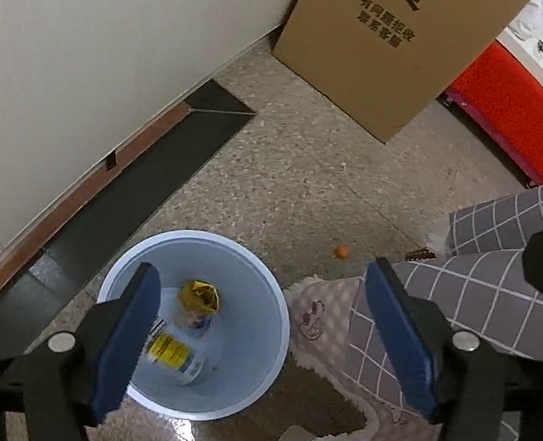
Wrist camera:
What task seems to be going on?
A gripper seems to be putting items into, or taking them out of, a round white container on the floor.
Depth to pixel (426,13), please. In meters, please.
Roughly 0.693 m.
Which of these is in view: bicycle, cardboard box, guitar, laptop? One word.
Box
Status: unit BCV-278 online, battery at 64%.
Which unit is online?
Unit BCV-278
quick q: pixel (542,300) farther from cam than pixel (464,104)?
No.
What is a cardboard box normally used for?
Storing or shipping things
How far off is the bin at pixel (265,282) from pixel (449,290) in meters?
Roughly 0.265 m.
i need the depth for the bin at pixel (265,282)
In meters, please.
Roughly 0.501 m.
